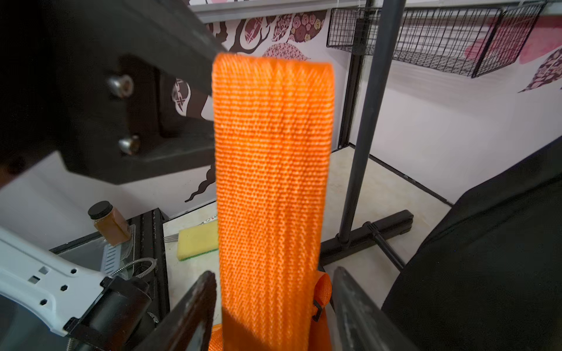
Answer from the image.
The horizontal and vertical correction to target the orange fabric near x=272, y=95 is 0.1 centimeters left and 8.0 centimeters up.
